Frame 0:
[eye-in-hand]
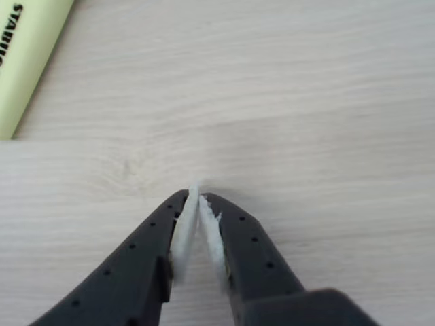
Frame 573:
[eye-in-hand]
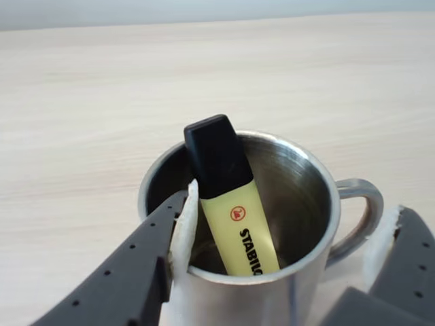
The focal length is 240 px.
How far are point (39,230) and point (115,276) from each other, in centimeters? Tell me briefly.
Around 20.5 centimeters, point to point.

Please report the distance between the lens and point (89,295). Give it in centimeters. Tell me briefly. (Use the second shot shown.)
Depth: 6.2 centimeters.

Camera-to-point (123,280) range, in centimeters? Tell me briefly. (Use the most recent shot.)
I'd estimate 6.7 centimeters.

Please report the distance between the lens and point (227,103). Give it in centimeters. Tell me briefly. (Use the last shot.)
About 31.1 centimeters from the camera.

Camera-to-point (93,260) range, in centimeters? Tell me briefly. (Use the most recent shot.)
The depth is 21.3 centimeters.

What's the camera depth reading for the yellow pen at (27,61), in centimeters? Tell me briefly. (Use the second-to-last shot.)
Depth: 12.9 centimeters.

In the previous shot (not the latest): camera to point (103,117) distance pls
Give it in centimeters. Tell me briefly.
I'd say 13.5 centimeters.

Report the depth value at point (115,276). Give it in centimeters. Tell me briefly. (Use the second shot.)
Close to 6.8 centimeters.

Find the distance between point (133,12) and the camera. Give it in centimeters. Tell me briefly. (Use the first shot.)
The camera is 13.4 centimeters from point (133,12).

